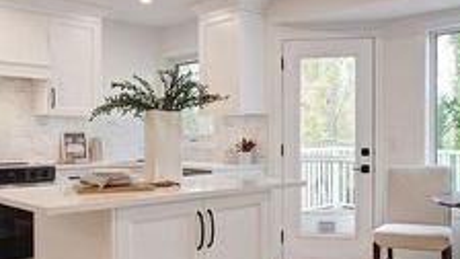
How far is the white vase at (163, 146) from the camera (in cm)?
245.5
